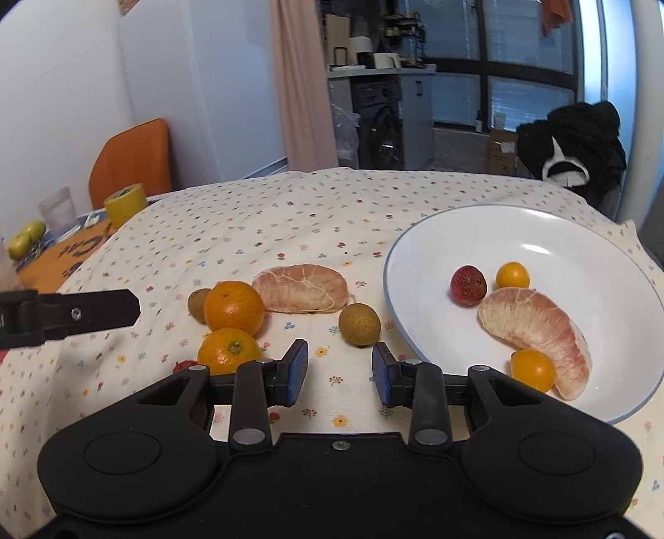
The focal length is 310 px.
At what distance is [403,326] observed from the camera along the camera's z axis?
0.145 metres

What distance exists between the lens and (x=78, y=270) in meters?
0.305

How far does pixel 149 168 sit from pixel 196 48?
0.434m

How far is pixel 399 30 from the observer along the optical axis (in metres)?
1.971

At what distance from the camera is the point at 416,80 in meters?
1.911

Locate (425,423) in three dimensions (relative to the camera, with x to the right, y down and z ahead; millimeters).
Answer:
(19, 33, 62)

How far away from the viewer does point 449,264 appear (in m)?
0.222

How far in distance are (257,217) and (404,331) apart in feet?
0.813

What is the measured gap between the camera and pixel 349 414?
0.153 metres

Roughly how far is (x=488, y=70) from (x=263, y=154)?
208.9 centimetres

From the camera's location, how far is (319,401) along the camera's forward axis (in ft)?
0.529

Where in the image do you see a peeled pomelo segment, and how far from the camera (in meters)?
[535, 327], 0.156 meters

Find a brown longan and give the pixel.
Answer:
[359,324]

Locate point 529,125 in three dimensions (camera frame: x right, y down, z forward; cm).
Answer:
(67.4, -53.4, 86.6)

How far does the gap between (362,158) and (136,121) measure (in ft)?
3.760

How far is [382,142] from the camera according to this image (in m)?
1.706

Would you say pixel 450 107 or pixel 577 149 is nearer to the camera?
pixel 577 149

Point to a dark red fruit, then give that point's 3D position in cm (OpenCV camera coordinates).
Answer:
(467, 284), at (8.3, 0.7, 19.3)

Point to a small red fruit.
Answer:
(184, 366)

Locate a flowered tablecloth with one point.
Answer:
[249,224]

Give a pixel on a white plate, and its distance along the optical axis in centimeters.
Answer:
(581, 231), 20.5 centimeters

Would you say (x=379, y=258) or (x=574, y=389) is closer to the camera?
(x=574, y=389)

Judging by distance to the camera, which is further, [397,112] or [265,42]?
[397,112]
